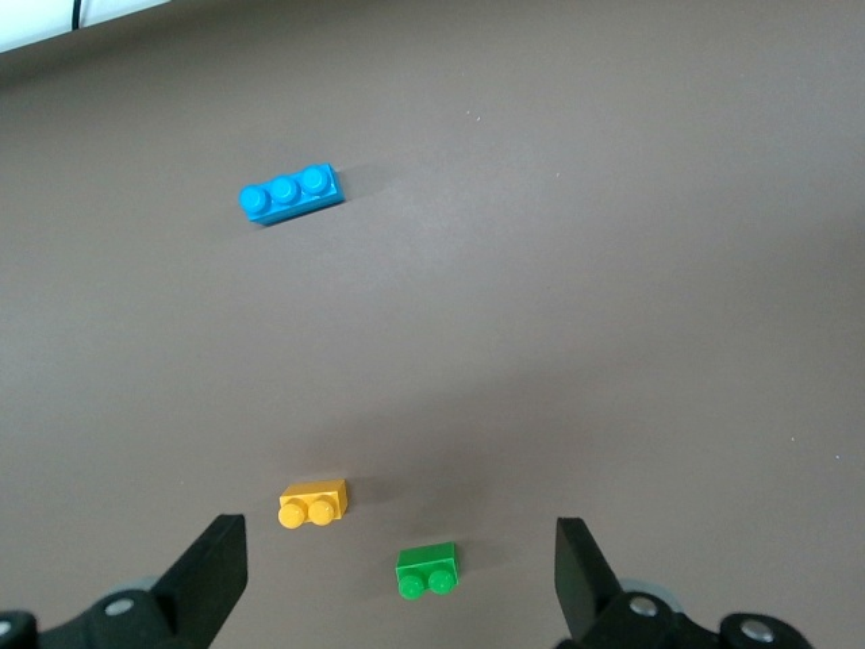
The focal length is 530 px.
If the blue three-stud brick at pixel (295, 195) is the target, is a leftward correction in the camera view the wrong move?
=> No.
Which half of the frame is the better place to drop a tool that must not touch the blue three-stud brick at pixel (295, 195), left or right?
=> Right.
